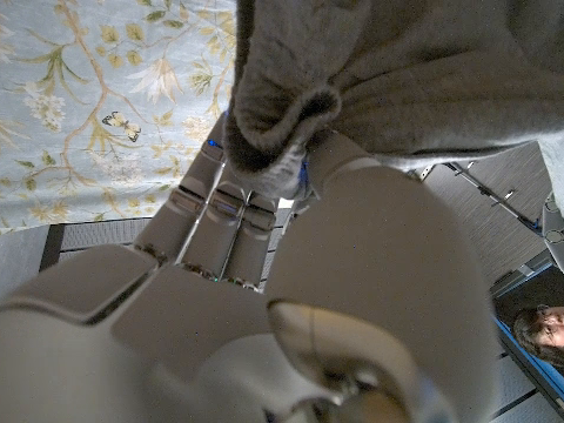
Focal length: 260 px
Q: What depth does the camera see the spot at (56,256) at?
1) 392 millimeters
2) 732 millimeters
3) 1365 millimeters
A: 3)
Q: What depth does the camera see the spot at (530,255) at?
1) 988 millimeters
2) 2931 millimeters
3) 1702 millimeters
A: 3)
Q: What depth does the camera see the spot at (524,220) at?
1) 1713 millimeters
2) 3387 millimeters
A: 1)
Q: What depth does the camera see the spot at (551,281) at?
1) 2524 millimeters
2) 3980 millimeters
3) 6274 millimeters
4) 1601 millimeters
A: 4)
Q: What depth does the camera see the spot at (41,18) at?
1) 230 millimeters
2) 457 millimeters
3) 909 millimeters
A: 2)
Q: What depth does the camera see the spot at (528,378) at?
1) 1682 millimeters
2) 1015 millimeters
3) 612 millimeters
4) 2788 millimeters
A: 1)
